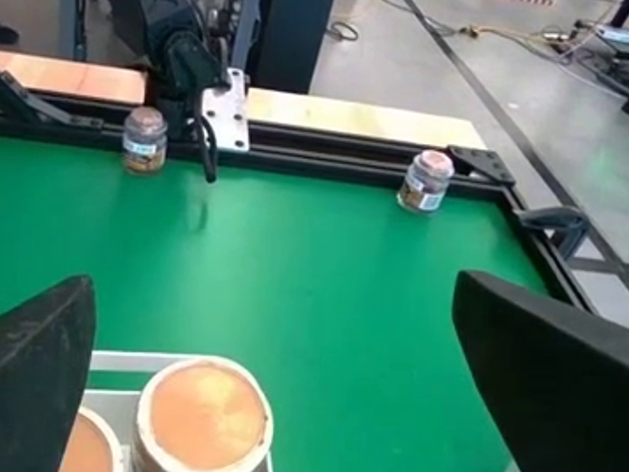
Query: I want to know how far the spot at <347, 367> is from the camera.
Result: Its depth is about 17.1 in.
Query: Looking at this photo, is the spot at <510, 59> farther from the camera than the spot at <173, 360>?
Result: Yep.
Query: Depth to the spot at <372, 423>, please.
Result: It's roughly 15.9 in from the lens.
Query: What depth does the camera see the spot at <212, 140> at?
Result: The depth is 22.5 in.
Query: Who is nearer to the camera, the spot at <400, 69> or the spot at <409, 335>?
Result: The nearer one is the spot at <409, 335>.
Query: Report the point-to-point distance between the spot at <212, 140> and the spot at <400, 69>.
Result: ~107.9 in
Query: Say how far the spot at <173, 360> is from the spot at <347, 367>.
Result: Straight line: 6.7 in.
